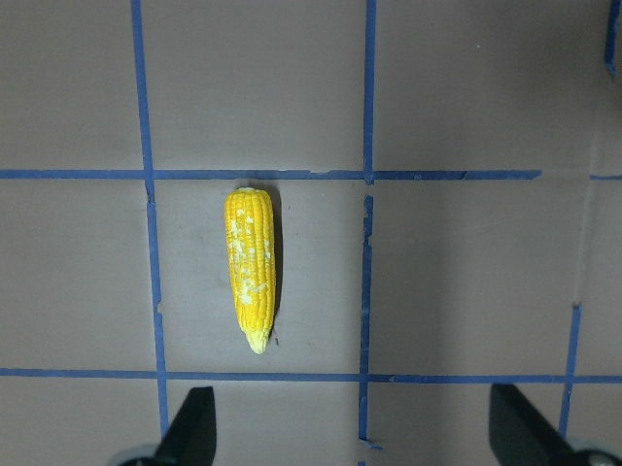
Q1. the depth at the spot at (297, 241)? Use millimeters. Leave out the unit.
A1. 505

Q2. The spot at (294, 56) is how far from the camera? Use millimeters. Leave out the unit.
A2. 465

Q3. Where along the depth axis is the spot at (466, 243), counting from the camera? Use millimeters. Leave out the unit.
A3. 500

